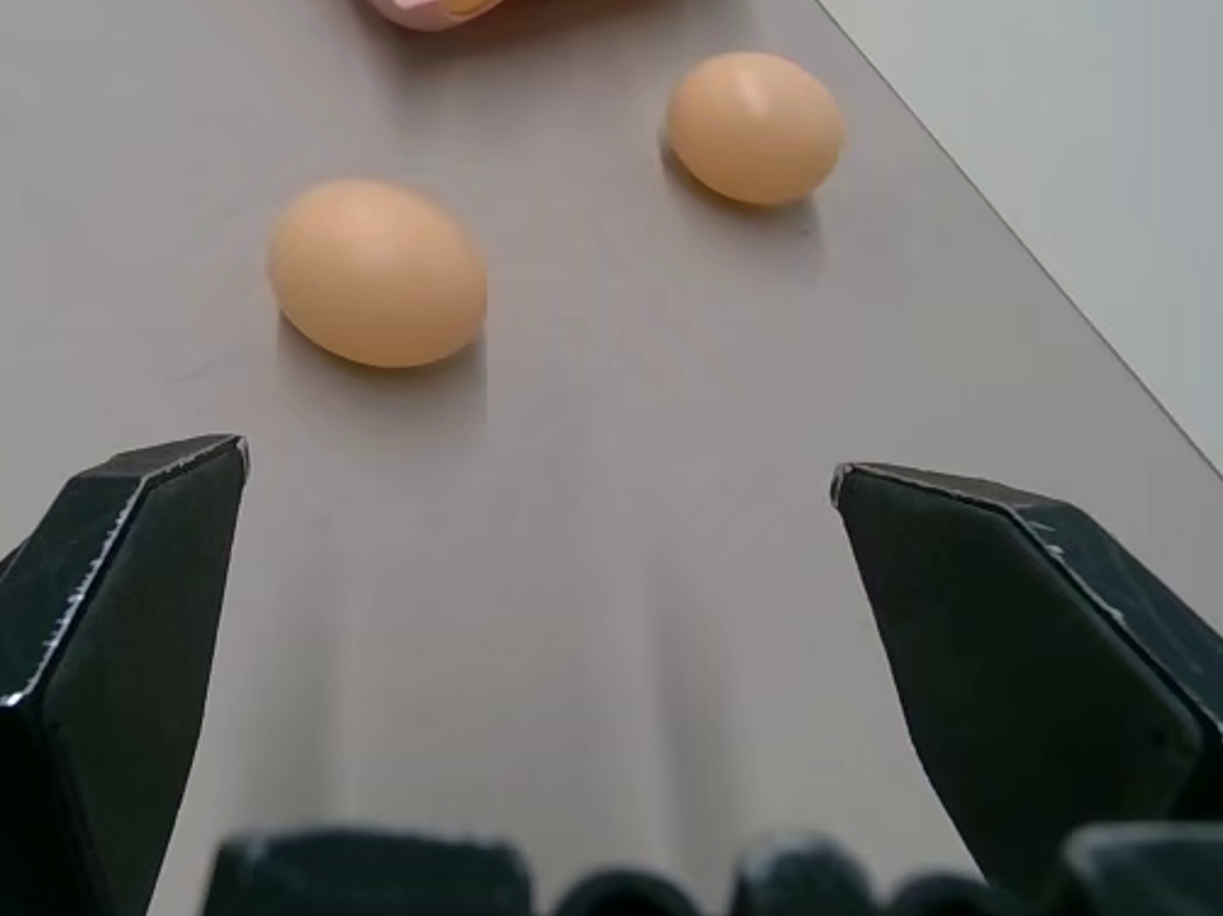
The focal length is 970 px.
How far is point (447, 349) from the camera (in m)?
0.208
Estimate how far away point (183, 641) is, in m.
0.082
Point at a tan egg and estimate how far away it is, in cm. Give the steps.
Location: (756, 127)
Edges: (696, 69), (813, 186)
Size in pixels = √((813 − 696)² + (186 − 69)²) = 165 px
Physical size ≈ 4.5 cm
Depth = focal length × physical size / size in pixels = 970 × 4.5 / 165 = 26.5 cm
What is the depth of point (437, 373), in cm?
23.2
